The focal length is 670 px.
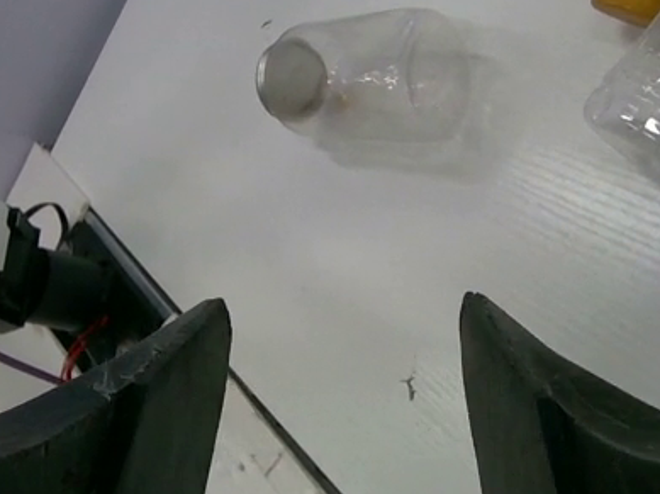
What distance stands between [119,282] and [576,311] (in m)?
0.397

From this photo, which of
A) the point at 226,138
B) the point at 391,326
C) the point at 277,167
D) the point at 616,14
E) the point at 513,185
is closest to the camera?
the point at 616,14

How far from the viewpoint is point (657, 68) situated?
261mm

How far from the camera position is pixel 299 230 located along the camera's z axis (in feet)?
1.481

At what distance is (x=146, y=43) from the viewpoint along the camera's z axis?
681 millimetres

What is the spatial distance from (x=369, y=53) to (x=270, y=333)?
7.46 inches

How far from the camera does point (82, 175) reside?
699mm

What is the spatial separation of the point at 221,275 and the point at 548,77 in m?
0.271

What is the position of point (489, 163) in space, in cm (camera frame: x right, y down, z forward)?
(8.7, -4.5, 35.9)

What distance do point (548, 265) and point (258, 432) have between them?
213 millimetres

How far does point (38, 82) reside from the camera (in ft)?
2.531

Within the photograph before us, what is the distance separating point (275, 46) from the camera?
1.385 ft

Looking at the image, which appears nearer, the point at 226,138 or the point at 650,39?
the point at 650,39

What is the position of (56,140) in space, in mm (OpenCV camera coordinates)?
(-325, -128, 812)

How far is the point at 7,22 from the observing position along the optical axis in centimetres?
72.6

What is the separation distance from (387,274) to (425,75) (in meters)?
0.119

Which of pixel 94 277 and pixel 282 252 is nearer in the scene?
pixel 282 252

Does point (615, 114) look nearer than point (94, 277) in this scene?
Yes

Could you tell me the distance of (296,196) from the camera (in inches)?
18.22

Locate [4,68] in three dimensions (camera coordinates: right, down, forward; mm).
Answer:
(-357, -196, 745)

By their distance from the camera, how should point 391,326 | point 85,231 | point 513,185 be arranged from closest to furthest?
point 513,185, point 391,326, point 85,231

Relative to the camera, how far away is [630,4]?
292 mm

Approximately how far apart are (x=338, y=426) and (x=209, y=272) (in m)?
0.175
